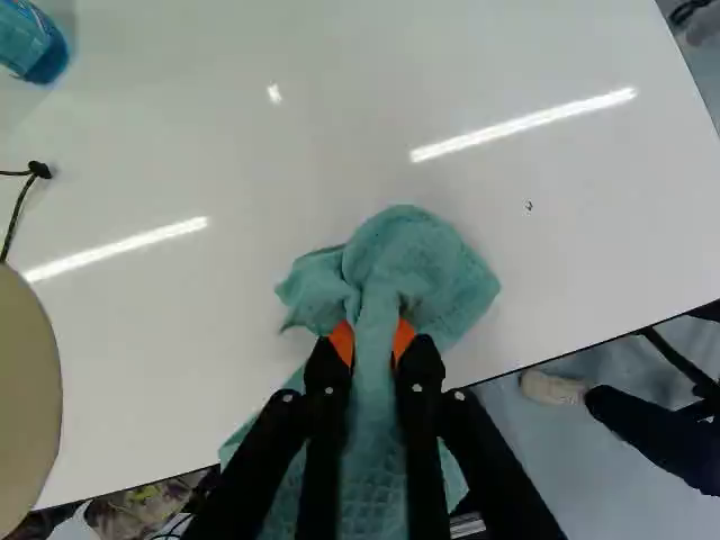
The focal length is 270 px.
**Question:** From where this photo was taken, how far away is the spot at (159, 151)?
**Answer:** About 10.0 inches.

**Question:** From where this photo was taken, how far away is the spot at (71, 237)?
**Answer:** About 9.9 inches.

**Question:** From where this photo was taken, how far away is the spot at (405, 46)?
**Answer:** About 10.0 inches.

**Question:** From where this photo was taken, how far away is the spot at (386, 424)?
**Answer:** About 4.3 inches.

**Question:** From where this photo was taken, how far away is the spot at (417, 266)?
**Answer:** About 5.6 inches.

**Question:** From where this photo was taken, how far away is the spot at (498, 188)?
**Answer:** About 9.6 inches.

